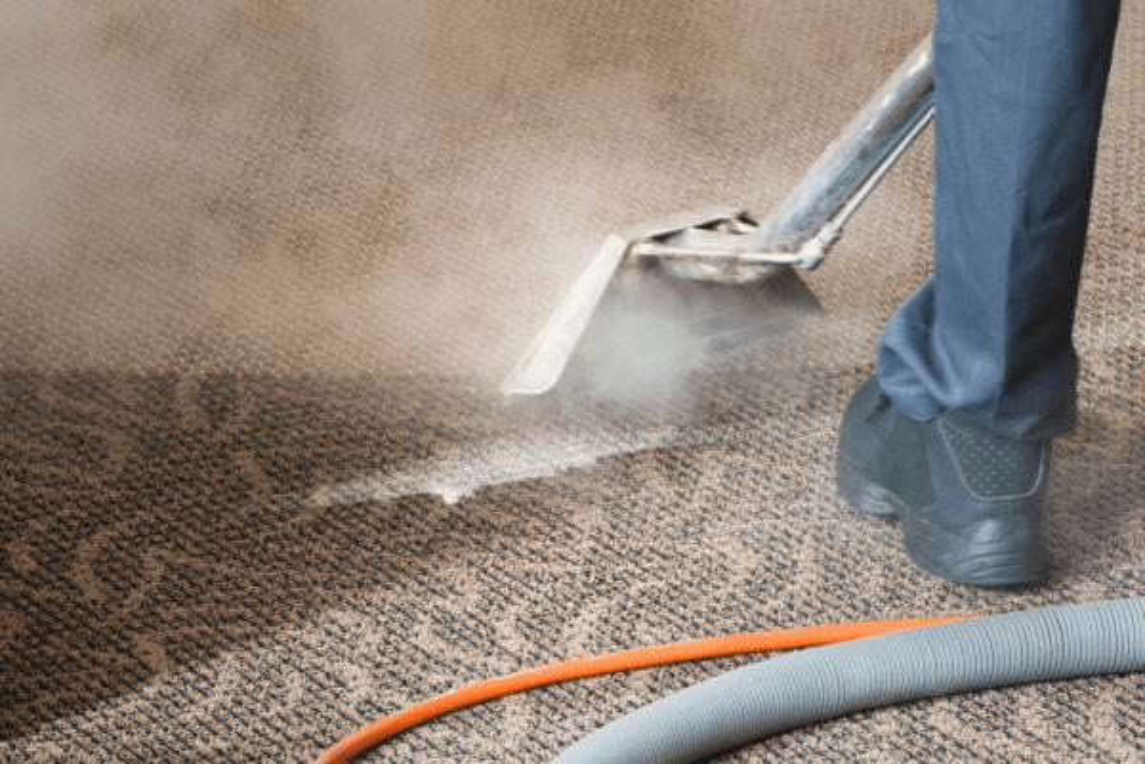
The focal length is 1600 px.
Q: distance between the carpet cleaning wand seen at (737, 232) and the shoe seen at (947, 491)?
Answer: roughly 1.1 ft
Can you estimate how wide the shoe actually is?
Answer: roughly 0.4 ft
